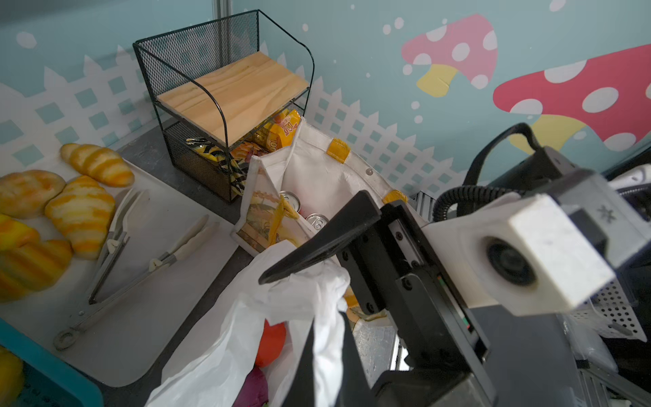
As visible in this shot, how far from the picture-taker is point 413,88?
557 millimetres

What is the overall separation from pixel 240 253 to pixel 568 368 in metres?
0.84

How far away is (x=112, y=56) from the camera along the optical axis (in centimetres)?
44.1

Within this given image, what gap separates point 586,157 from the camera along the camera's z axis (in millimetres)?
514

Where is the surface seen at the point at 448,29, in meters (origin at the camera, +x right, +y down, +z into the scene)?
(0.240, -0.317, 0.461)

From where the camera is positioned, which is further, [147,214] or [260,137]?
[260,137]

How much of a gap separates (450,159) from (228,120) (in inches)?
22.48

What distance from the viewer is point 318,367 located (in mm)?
65

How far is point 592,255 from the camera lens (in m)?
0.07

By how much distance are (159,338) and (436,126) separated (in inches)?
27.69

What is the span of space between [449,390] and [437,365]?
0.02m

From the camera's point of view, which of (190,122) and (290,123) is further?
(290,123)

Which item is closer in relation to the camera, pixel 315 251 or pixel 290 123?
pixel 315 251

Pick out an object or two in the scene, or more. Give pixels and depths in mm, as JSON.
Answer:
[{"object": "tote", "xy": [327, 176], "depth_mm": 459}]

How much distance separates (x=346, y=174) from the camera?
0.45 m

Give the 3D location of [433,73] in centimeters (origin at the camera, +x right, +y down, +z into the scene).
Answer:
(23.8, -26.3, 52.1)

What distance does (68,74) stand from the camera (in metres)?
0.40

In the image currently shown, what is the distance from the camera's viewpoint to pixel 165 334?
1.166 ft
